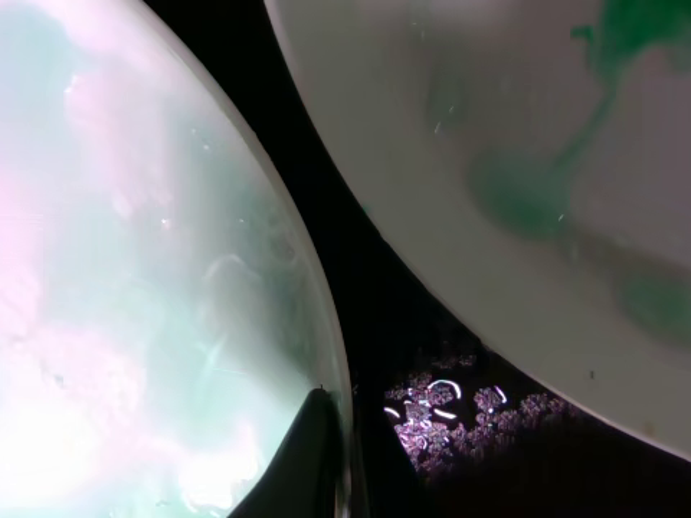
what is distance of pixel <419, 210> to the camera
Reply in plain English. Roughly 3.1 inches.
the depth at pixel <537, 135>? Reply in plain English. I'd say 3.0 inches.
what's the real distance pixel <121, 484> to pixel <537, 135>
Reply in plain English. Approximately 4.6 inches.
Report the depth value at pixel <121, 484>. Reply in plain English. I'd estimate 4.3 inches.
What distance separates pixel <9, 26> from the camera? Reply in plain English. Pixel <9, 26> sits about 3.1 inches away.
How far into the scene is pixel <172, 350>, counting from the camera? Reply in plain English. The depth is 3.8 inches.
Find the real distance, not the image one, between pixel <419, 210> and pixel <484, 354>. Reply in plain English. About 1.2 inches, straight-line.
Where along the depth axis is pixel <632, 492>, counting from the camera? Reply in plain English. 3.8 inches or so.
